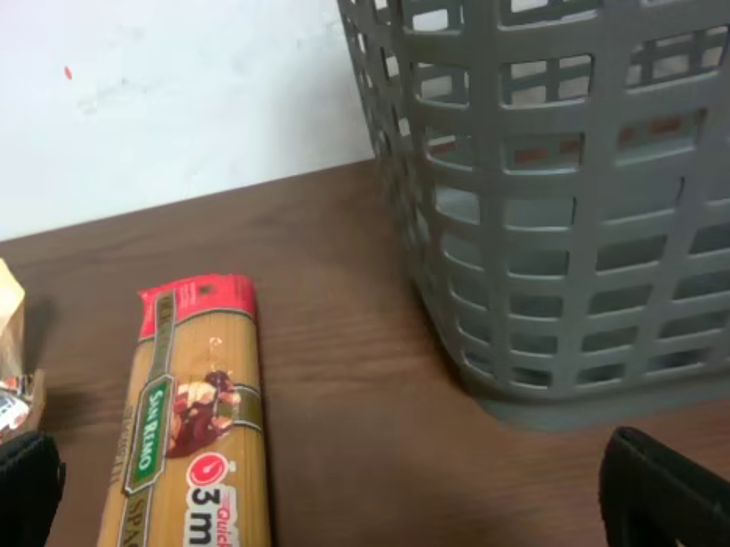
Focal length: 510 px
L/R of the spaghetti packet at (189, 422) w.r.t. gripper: left
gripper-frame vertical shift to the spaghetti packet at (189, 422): 11.7 cm down
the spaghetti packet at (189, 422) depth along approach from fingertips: 14.3 cm
